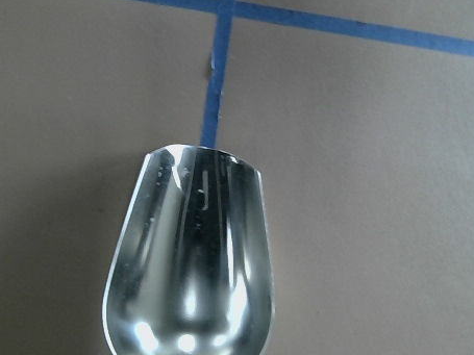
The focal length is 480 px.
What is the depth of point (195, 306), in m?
0.284
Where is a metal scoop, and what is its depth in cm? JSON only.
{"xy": [190, 307], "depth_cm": 28.4}
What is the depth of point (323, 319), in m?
0.320
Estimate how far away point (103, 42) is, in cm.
30.2
